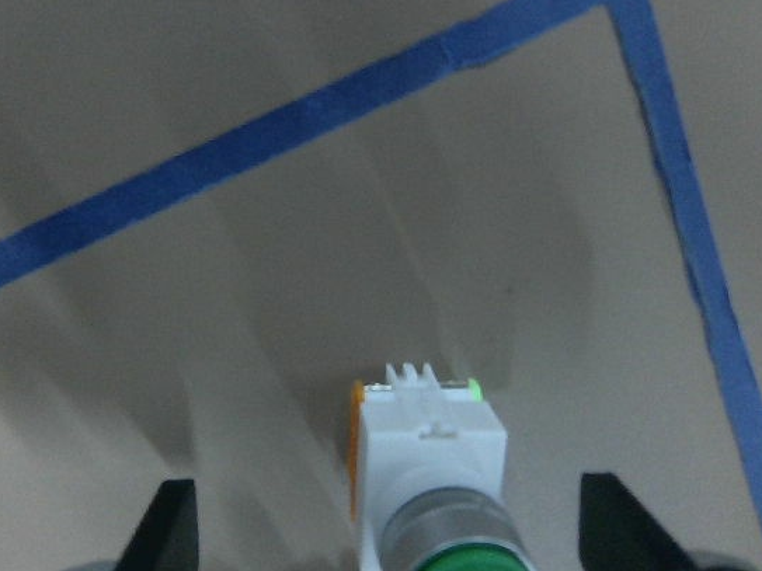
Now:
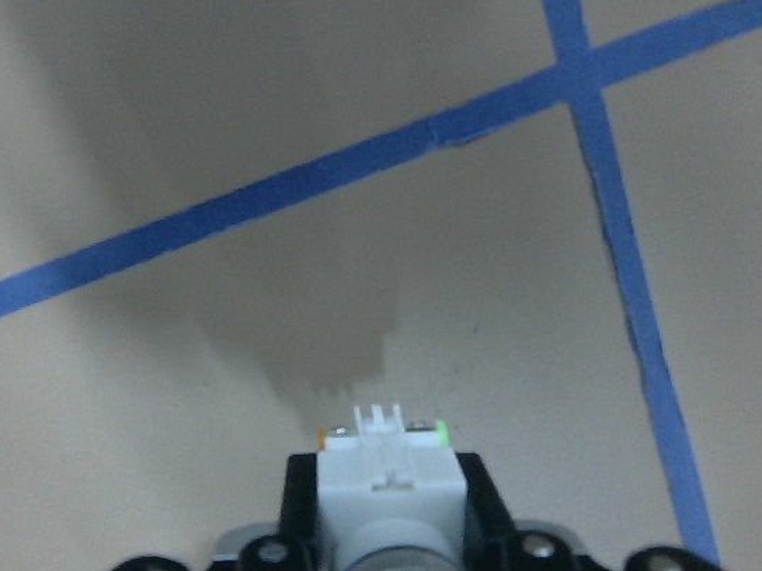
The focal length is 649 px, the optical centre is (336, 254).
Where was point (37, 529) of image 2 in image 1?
[8, 568]
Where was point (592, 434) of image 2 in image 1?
[652, 403]
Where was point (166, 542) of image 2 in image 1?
hidden
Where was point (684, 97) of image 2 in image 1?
out of view
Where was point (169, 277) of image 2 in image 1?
[139, 253]
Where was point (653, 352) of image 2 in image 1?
[718, 302]
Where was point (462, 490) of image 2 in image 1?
moved
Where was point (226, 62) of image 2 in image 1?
out of view
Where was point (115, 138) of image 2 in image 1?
[58, 84]
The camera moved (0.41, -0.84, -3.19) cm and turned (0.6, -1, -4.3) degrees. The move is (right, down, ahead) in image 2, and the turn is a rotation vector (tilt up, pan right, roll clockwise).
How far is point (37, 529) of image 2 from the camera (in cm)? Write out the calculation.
In image 1: (8, 568)
Lens distortion: small
Without the rotation = (8, 568) rotated by (-0.6, 1, 4.3) degrees = (-2, 549)
Shift in x = -2 - 37 = -39 px
Pixels from centre = -2 - 336 = -338 px
Depth = (focal length * move right - pixels from centre * move ahead) / shift = (649 * 0.41 - (-338) * (-3.19)) / (-39) = (266.09 - 1078.22) / (-39) = -812.13 / (-39) = 20.8 cm
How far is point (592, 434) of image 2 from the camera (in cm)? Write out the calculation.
In image 1: (652, 403)
Lens distortion: small
Without the rotation = (652, 403) rotated by (-0.6, 1, 4.3) degrees = (654, 435)
Shift in x = 654 - 592 = 62 px
Pixels from centre = 654 - 336 = 318 px
Depth = (focal length * move right - pixels from centre * move ahead) / shift = (649 * 0.41 - 318 * (-3.19)) / 62 = (266.09 - (-1014.42)) / 62 = 1280.51 / 62 = 20.7 cm
